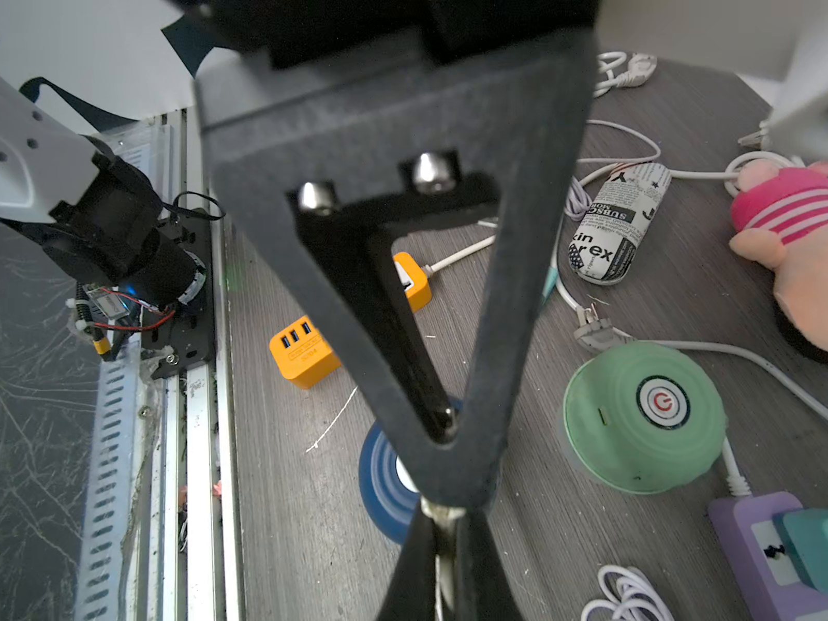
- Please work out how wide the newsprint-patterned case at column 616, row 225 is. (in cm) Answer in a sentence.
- The newsprint-patterned case at column 616, row 225 has a width of 5.8 cm.
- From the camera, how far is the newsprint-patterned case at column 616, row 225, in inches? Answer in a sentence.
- Measured from the camera, the newsprint-patterned case at column 616, row 225 is 13.0 in away.
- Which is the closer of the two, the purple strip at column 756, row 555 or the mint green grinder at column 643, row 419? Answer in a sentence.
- Between the purple strip at column 756, row 555 and the mint green grinder at column 643, row 419, the one more in the foreground is the mint green grinder.
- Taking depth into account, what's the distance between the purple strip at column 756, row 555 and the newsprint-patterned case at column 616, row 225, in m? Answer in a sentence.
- From the purple strip at column 756, row 555 to the newsprint-patterned case at column 616, row 225 it is 0.254 m.
